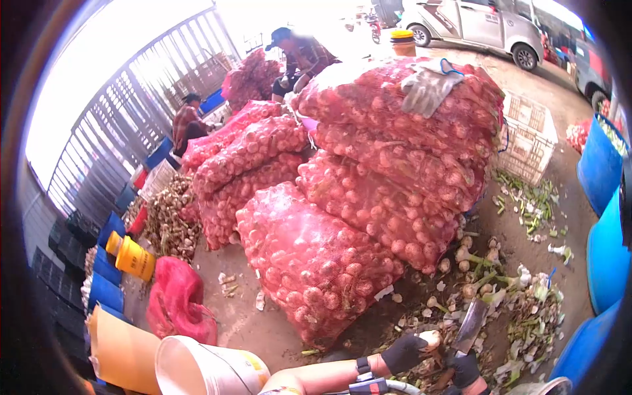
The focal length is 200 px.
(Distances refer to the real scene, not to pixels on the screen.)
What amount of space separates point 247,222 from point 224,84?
73.68 inches

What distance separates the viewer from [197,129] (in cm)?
170.1

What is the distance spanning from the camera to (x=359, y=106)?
0.502 m

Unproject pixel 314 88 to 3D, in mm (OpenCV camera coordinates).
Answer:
(-52, -380, 608)

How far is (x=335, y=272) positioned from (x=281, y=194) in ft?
1.385

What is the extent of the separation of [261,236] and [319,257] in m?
0.258

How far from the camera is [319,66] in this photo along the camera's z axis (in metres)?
1.194

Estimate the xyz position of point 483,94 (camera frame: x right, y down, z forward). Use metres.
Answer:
(0.375, -0.258, 0.331)

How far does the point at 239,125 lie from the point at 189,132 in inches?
35.62

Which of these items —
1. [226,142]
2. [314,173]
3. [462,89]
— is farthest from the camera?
[226,142]

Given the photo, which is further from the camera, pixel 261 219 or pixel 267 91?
pixel 267 91

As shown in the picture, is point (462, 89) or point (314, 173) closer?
point (462, 89)

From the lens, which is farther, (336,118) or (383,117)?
(336,118)

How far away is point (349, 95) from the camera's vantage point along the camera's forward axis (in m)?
0.502

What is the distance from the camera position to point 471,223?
668 millimetres

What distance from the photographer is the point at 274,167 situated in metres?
1.028

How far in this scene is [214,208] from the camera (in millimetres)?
928

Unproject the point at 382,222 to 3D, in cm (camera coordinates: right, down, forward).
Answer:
(17.7, 7.3, 65.9)

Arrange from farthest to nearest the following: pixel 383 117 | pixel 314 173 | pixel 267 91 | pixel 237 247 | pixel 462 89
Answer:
pixel 267 91 → pixel 237 247 → pixel 314 173 → pixel 383 117 → pixel 462 89

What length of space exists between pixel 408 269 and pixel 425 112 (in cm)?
52.4

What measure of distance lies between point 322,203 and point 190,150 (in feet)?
2.967

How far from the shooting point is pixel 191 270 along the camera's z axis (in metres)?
0.816

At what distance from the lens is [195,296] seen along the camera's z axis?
69.5 cm
